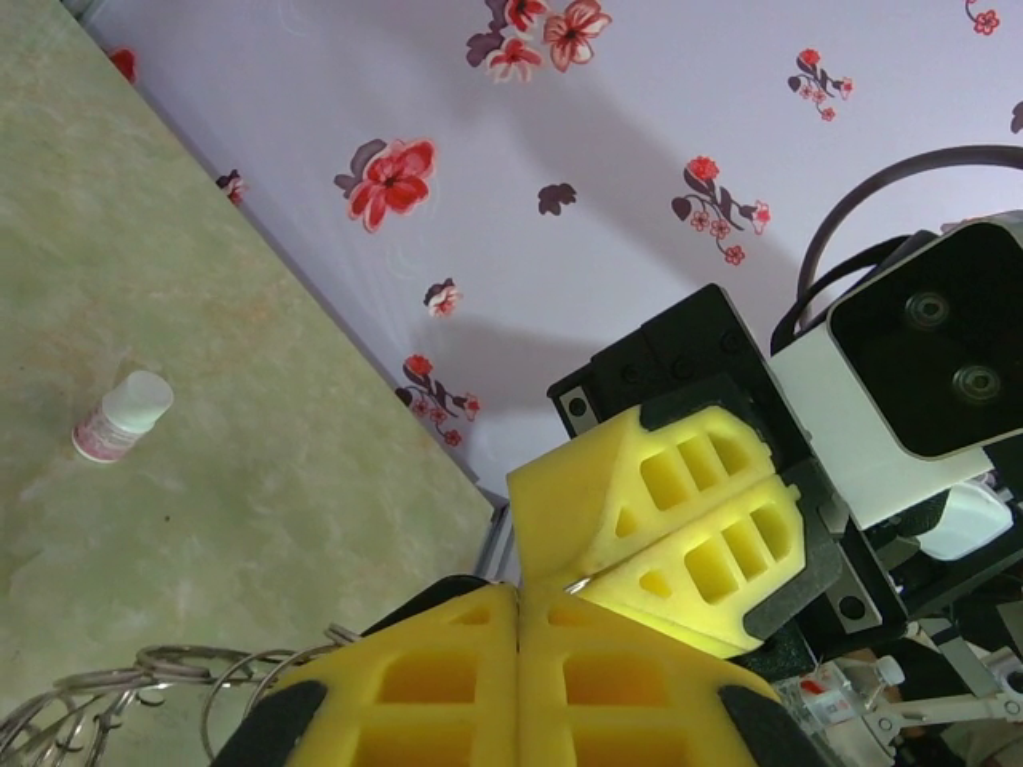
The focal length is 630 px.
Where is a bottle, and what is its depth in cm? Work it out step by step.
Location: (125, 414)
Opposite edges: (84, 456), (161, 379)
Span in pixels = sqrt((161 - 84)^2 + (456 - 379)^2) = 109 px
True span: about 5.8 cm
Distance from the camera = focal length * true span / span in pixels = 630 * 5.8 / 109 = 33.5 cm
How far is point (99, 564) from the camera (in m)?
0.30
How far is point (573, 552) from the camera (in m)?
0.11
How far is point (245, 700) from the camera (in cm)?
32.3
